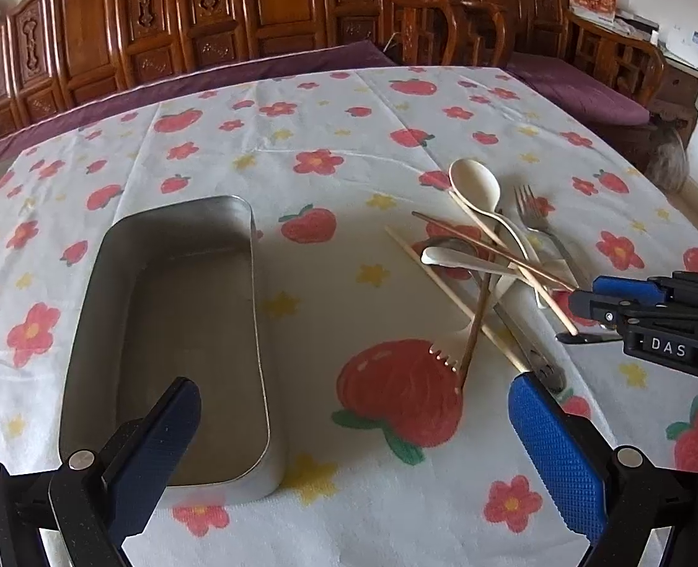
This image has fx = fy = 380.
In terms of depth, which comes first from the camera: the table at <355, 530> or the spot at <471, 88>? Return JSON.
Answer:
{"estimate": "table at <355, 530>"}
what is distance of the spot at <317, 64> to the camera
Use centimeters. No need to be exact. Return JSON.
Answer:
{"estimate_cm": 97}
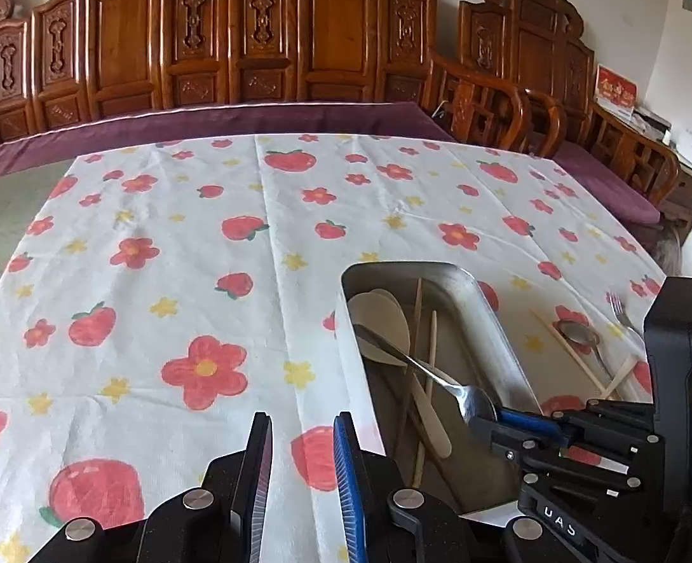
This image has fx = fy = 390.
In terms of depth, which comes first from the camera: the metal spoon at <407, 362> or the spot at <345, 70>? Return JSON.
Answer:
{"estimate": "metal spoon at <407, 362>"}
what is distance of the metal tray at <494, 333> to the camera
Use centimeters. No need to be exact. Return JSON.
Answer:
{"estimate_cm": 30}
